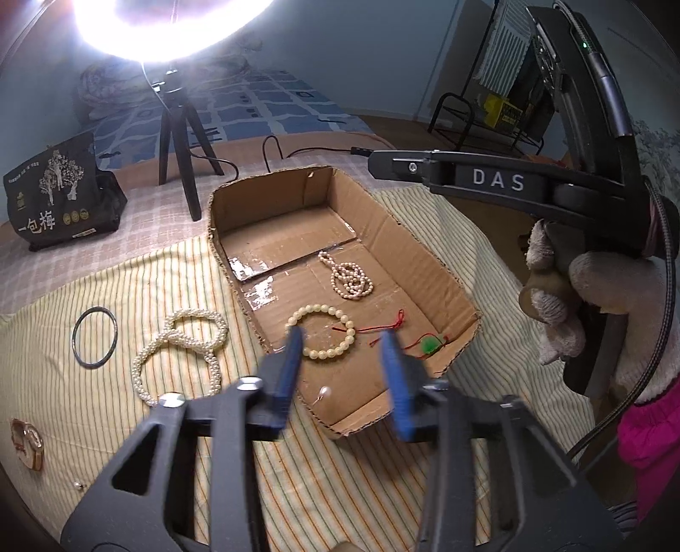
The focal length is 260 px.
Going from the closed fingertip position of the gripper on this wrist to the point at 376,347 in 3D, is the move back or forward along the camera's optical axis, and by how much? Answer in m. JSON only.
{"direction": "forward", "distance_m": 0.107}

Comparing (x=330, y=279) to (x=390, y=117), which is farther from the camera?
(x=390, y=117)

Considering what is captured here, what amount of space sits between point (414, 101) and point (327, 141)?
5.652ft

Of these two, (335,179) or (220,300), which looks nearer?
(220,300)

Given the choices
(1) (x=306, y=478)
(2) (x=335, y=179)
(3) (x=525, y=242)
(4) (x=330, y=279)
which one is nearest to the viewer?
(1) (x=306, y=478)

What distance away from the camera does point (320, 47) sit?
45.86 inches

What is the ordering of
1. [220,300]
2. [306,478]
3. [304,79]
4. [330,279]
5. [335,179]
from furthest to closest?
[304,79], [335,179], [330,279], [220,300], [306,478]

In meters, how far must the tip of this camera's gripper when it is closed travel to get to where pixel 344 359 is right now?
0.105

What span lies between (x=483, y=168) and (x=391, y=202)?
1.052 ft

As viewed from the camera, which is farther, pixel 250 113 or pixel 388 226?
pixel 250 113

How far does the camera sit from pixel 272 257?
0.921 ft

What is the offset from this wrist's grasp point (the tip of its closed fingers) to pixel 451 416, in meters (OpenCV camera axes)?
(0.032, 0.007, -0.070)

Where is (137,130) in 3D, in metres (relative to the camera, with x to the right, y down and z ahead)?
(-0.558, -0.377, 0.481)

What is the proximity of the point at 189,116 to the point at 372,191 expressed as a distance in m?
0.306

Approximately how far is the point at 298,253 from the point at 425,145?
5.172ft

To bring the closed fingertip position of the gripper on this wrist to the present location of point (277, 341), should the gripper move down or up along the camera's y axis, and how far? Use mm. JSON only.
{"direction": "down", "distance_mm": 31}

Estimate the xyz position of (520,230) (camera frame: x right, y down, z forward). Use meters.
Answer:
(0.938, -0.198, 1.125)

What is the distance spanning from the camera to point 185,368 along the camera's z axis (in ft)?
0.630

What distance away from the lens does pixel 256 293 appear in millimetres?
251

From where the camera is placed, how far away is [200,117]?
57.2cm

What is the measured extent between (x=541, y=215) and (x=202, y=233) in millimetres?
329

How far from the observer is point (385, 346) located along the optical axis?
104mm

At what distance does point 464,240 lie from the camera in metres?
0.375

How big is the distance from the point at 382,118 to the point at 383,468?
6.723 feet

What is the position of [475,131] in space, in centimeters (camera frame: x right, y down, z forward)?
(125.8, -126.9, 196.3)

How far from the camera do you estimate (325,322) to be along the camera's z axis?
0.247m

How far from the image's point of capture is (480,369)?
245 millimetres
